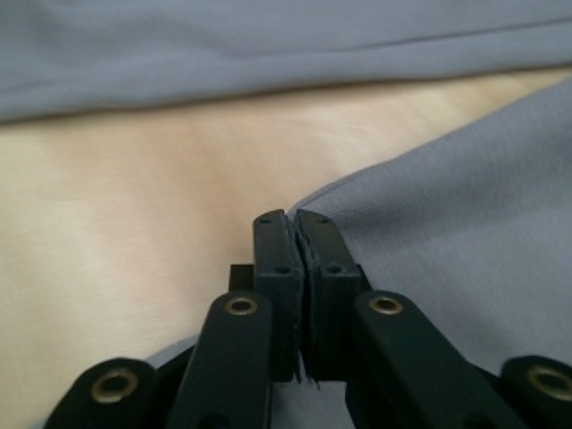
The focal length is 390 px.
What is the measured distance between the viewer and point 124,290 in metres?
0.119

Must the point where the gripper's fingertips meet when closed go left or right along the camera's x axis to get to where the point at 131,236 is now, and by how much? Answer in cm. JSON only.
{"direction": "left", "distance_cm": 5.2}

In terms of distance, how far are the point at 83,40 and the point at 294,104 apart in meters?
0.083

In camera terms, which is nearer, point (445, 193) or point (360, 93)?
point (445, 193)

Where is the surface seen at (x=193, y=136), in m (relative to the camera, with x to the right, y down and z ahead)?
(-0.033, -0.027, 0.135)

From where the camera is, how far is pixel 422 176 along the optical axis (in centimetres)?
13.0

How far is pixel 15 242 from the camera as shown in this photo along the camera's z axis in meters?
0.122

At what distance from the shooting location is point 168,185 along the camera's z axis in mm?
135

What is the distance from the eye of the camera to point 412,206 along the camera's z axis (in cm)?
13.1

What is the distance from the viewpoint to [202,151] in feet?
0.435

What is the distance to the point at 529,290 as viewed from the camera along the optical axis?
0.432ft

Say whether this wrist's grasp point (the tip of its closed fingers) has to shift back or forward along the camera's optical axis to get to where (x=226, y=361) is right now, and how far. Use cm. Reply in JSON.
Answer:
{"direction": "back", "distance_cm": 5.7}

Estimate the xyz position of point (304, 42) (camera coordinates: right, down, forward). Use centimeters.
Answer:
(0.8, -7.2, 16.3)

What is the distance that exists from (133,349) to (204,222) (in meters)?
0.043

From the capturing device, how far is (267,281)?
0.076m

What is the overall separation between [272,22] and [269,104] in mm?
38

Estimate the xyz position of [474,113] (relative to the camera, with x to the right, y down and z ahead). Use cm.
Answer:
(8.0, -4.3, 17.1)

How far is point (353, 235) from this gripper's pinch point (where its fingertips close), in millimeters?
25

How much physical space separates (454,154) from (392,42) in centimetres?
6.6

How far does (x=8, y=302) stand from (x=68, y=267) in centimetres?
2.1

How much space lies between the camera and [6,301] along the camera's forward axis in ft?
0.379

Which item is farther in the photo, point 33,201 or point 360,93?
point 360,93

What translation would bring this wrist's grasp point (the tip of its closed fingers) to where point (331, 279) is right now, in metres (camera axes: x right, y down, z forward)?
(0.008, 0.006, -0.037)

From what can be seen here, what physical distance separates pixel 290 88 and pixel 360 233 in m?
0.068

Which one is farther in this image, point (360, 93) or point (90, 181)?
point (360, 93)
